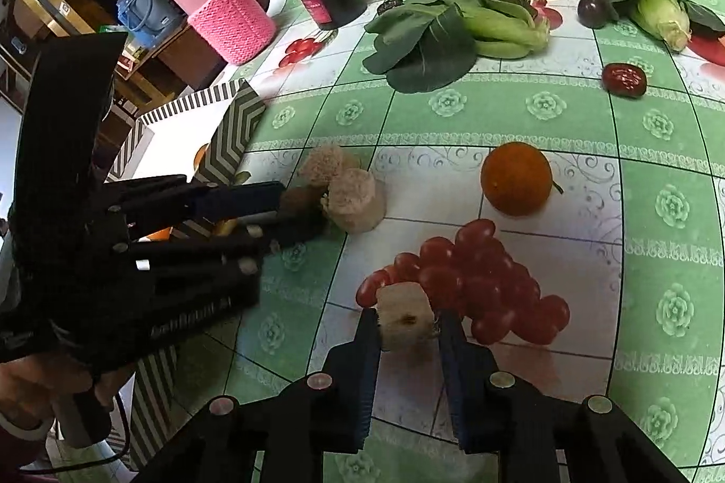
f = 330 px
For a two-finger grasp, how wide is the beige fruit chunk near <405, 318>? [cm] about 1.9 centimeters
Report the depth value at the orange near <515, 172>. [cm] about 12.2 centimeters
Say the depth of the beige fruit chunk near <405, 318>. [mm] about 111 millimeters
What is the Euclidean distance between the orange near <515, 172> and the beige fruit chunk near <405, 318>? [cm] about 6.9 centimeters
